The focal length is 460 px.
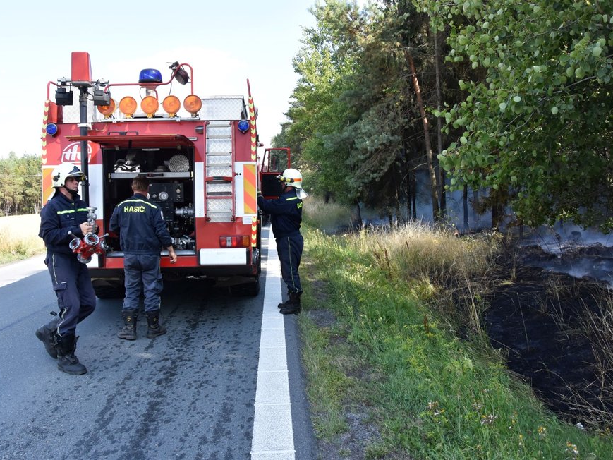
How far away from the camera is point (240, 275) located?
20.4ft

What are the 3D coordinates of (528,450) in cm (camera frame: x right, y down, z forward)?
(123, 122, 252)

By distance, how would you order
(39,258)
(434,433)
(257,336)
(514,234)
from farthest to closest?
(39,258), (514,234), (257,336), (434,433)

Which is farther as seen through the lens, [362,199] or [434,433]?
[362,199]

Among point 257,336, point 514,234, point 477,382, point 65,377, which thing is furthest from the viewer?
point 514,234

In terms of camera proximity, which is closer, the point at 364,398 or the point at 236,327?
the point at 364,398

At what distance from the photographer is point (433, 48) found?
1260 centimetres

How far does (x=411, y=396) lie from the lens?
335cm

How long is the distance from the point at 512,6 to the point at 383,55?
9206mm

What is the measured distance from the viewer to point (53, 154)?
5843mm

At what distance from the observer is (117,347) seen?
501cm

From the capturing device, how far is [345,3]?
13292 mm

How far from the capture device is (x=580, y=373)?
12.8 feet

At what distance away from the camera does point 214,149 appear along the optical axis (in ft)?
19.6

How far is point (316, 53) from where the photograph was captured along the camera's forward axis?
3077 cm

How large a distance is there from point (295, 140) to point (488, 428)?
37712mm

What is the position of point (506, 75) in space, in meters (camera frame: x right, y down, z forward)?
(1.67, -1.29, 3.79)

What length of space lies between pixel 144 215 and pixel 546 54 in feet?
14.0

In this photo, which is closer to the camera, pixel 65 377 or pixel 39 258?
pixel 65 377

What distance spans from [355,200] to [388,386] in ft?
44.0

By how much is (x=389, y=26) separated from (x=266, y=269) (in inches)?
291

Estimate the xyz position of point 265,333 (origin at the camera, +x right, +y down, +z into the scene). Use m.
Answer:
(-0.48, 1.22, 5.40)

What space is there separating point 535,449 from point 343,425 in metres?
1.16
